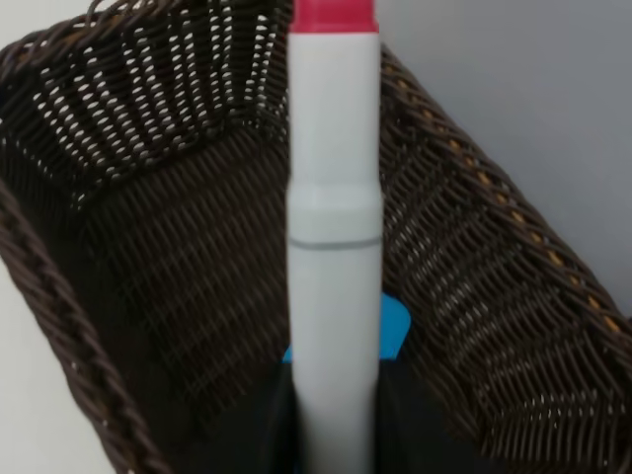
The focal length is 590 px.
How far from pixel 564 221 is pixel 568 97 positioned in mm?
87

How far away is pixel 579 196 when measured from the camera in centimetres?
40.1

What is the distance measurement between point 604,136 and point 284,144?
0.22 meters

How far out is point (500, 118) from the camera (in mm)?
414

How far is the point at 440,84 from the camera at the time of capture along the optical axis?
417 mm

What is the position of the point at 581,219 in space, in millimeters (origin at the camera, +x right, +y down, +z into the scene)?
(175, -15, 397)

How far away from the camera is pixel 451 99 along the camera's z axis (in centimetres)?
41.5

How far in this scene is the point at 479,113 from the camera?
0.41 m

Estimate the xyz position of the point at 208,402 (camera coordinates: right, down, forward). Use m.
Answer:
(-0.055, 0.083, 0.308)

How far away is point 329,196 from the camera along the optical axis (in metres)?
0.09

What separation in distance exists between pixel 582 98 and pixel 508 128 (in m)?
0.05

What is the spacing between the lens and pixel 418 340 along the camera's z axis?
34.2 centimetres

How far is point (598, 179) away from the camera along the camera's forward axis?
1.323ft

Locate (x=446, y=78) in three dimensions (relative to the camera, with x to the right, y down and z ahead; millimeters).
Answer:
(91, -114, 418)

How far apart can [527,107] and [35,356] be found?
1.123 ft

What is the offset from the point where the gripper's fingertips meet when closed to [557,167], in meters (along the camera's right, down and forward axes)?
(0.158, -0.081, 0.286)

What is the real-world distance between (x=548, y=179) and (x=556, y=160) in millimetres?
14

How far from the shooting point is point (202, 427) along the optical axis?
0.991 feet

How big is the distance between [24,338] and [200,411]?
3.71 inches
